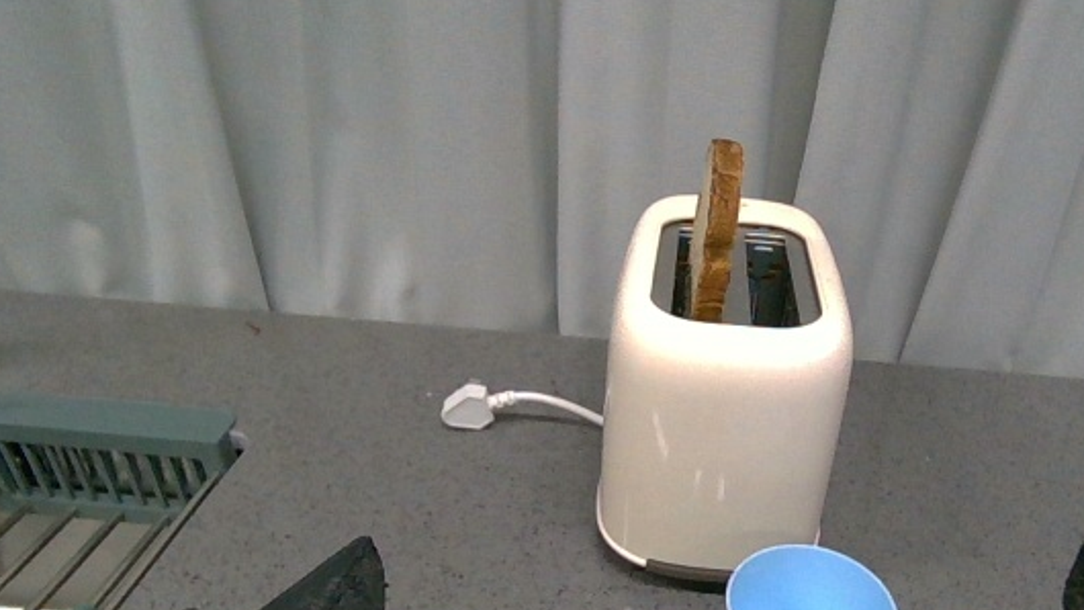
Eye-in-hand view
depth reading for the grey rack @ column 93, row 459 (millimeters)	595
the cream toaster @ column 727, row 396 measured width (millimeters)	124
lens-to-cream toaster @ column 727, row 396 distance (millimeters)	408
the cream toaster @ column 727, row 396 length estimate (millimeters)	242
